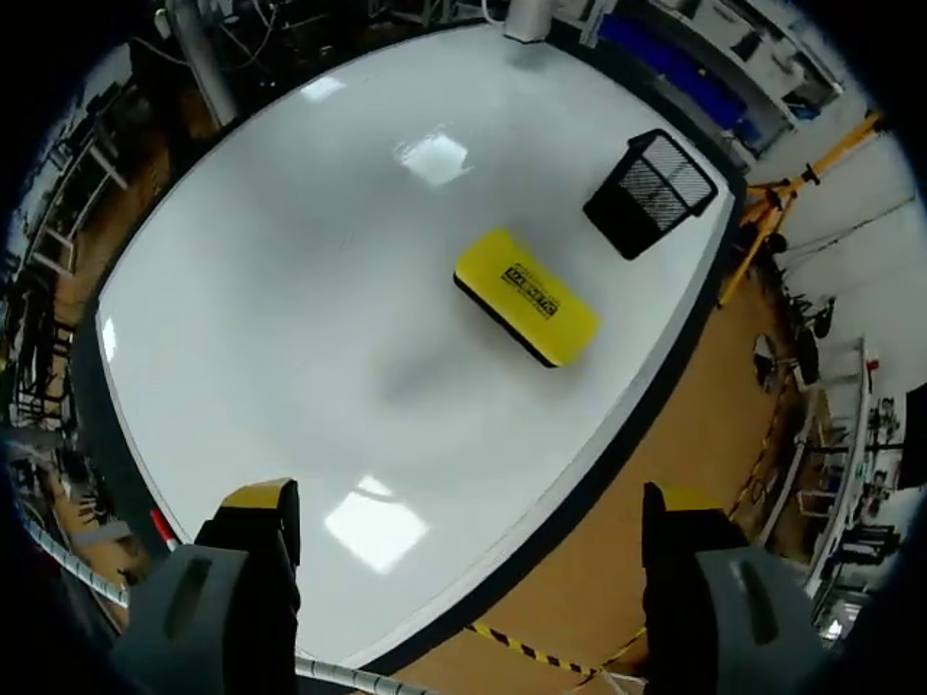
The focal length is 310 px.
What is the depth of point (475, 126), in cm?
26.6
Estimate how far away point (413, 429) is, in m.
0.212
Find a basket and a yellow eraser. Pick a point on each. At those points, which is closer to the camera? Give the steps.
Basket: at (658, 187), depth ≈ 17.5 cm
Yellow eraser: at (519, 293), depth ≈ 20.9 cm
Compare the depths: 17.5 < 20.9
Closer: basket
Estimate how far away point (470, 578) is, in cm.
19.7
